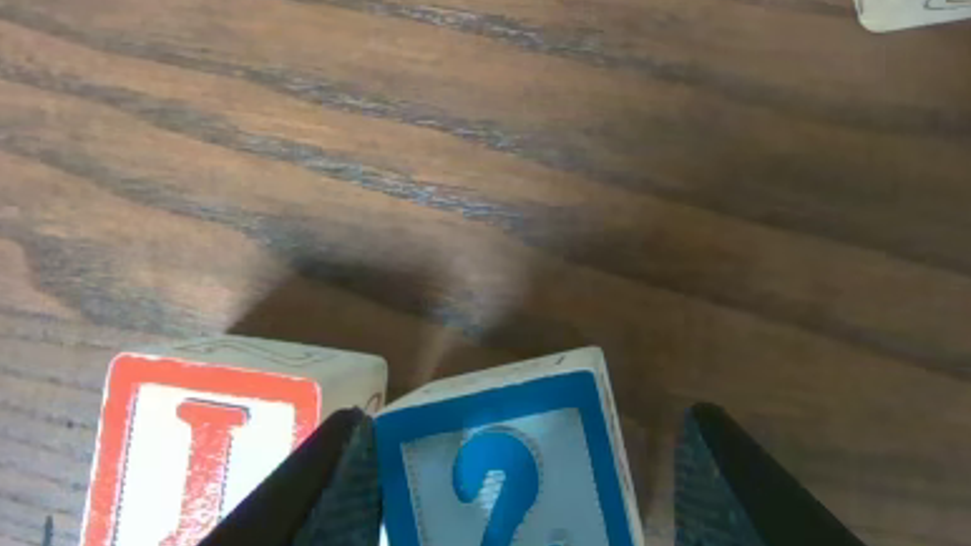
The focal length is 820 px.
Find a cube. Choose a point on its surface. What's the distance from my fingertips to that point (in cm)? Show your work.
Where the fingertips would meet: pixel (513, 472), depth ≈ 9.5 cm
Cube: pixel (509, 491), depth ≈ 9.4 cm
Ahead = object depth − fingertip depth = 9.4 − 9.5 = -0.1 cm
Right of the fingertips ≈ 0.0 cm
Down from the fingertips ≈ 0.2 cm
Straight-line distance = √(ahead² + right² + down²) = √((-0.1)² + 0.0² + 0.2²) = 0.2 cm
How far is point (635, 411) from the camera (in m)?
0.126
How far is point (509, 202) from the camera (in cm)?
13.3
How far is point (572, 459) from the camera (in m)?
0.094
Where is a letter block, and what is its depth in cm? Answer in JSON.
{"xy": [217, 401], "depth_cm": 10.4}
